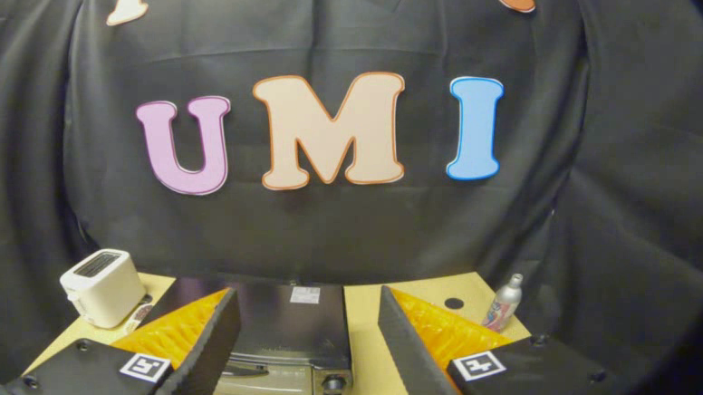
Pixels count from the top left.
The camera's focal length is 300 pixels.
From the viewpoint of this photo, the surface at [254, 65] is 64.3cm away.
Between the surface at [267, 33] and the surface at [442, 226], the nearer to the camera turns out to be the surface at [267, 33].
The surface at [352, 13] sits 61.5cm from the camera.
The z-distance from the camera to the surface at [72, 121] is 65.3cm.
